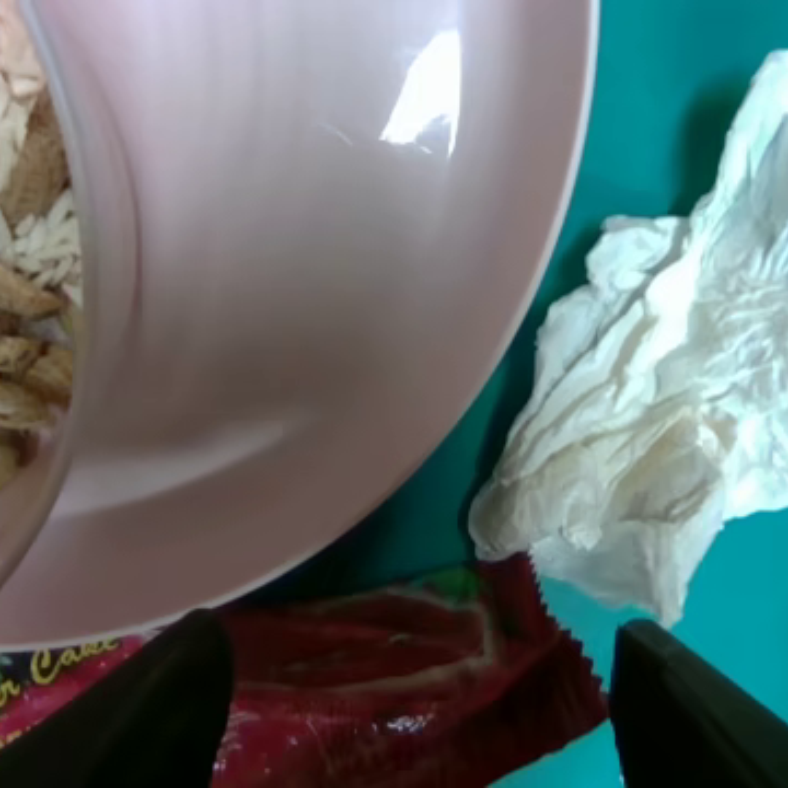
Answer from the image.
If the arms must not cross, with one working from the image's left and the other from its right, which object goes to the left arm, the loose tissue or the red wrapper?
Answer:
the red wrapper
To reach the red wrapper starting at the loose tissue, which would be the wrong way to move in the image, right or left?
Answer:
right
